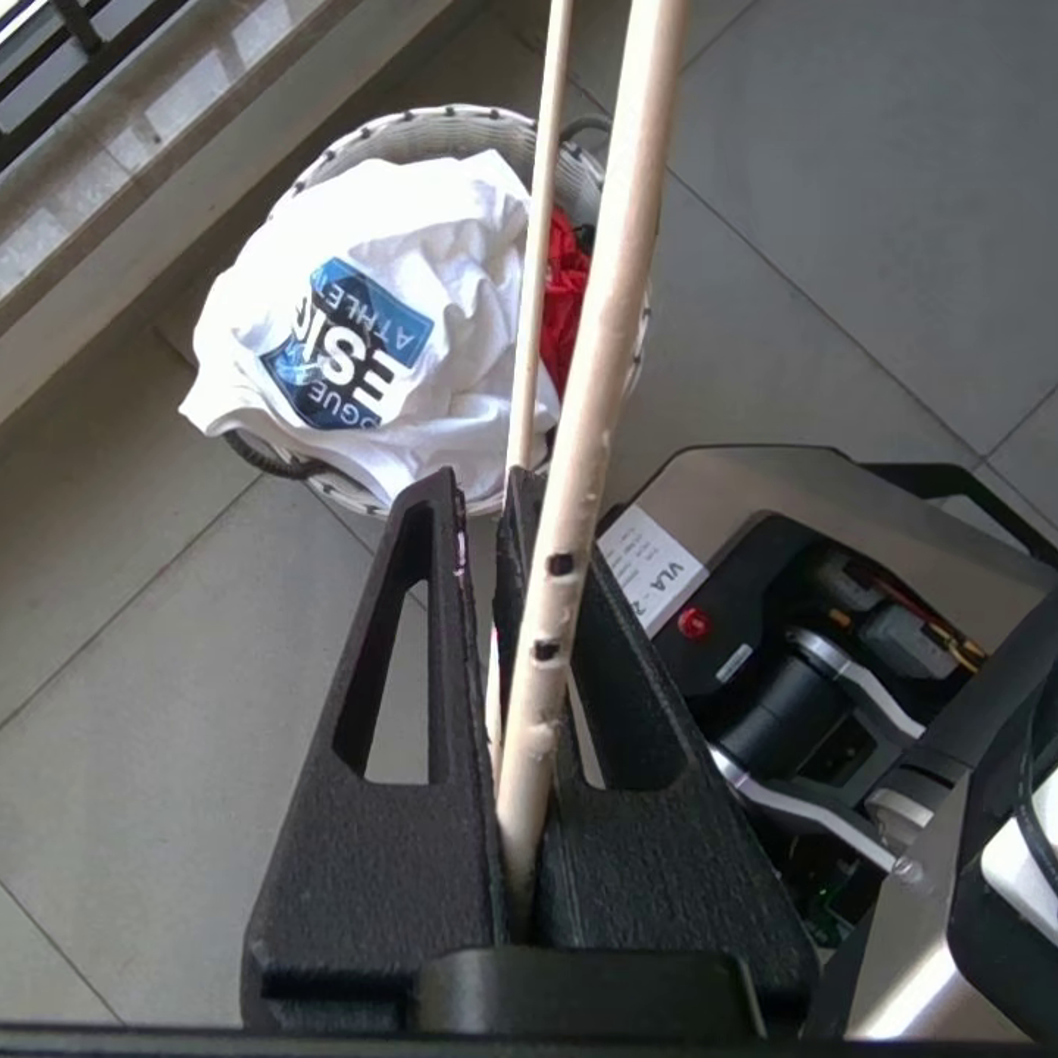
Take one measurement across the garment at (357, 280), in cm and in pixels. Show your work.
True size ≈ 25.7 cm
Opposite edges: (339, 469), (369, 160)
Size in the image = √((369 - 339)² + (469 - 160)²) = 310 px
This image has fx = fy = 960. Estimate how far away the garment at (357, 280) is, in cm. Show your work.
Distance = focal length · true size / size in the image = 960 · 25.7 / 310 = 79.6 cm
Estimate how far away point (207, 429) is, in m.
0.77
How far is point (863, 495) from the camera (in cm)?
90.6
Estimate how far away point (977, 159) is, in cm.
116.5
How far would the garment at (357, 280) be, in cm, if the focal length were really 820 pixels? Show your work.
Distance = focal length · true size / size in the image = 820 · 25.7 / 310 = 68.0 cm
